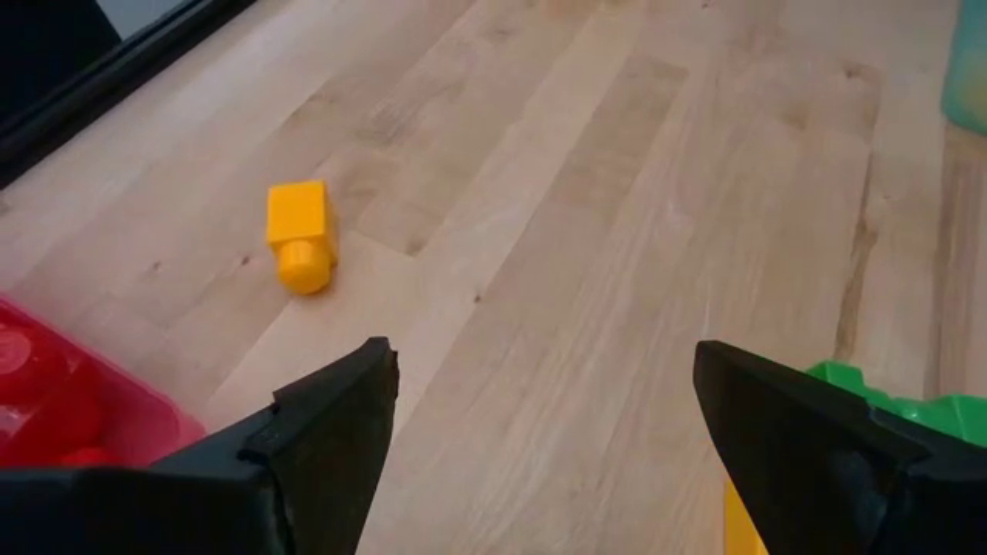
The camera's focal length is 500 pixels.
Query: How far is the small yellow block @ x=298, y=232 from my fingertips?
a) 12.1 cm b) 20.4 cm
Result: b
